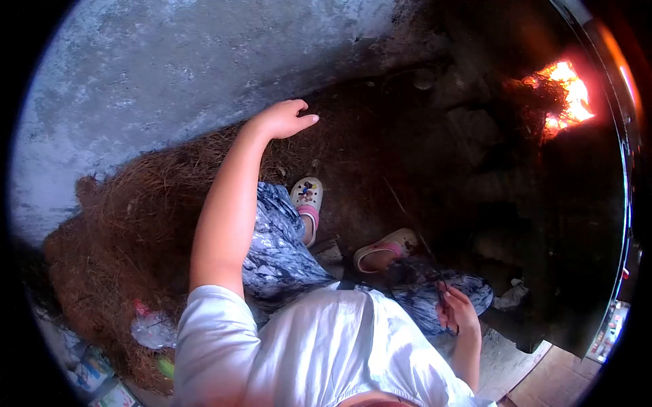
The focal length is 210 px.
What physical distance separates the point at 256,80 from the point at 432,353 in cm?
80.7

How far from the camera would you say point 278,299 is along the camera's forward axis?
0.389 m

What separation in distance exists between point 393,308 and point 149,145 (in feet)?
3.117

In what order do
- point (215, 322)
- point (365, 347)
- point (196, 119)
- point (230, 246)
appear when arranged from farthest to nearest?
point (196, 119) > point (230, 246) > point (365, 347) > point (215, 322)

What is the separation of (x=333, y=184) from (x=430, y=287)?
0.502 m

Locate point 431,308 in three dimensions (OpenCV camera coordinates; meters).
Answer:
(0.251, 0.273, 0.420)

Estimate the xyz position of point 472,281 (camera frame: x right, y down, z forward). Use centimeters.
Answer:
(37.4, 21.7, 42.3)

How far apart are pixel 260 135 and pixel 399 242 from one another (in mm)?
614

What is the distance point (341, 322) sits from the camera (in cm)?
22.9

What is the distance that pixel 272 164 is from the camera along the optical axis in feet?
2.600

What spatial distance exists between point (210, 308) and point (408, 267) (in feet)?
1.812

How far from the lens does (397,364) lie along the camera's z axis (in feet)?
0.616

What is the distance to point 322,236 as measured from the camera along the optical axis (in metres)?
0.791

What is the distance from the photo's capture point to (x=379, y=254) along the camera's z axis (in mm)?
693

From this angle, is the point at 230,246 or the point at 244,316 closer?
the point at 244,316

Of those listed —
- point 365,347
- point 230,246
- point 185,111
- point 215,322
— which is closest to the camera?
point 215,322

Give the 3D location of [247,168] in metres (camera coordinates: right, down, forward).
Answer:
(-0.109, -0.041, 0.259)

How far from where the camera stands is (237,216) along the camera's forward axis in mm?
253

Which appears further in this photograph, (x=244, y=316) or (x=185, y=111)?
(x=185, y=111)

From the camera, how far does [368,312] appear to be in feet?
0.832

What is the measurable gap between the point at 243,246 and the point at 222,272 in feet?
0.162

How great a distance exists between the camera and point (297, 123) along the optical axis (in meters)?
0.308
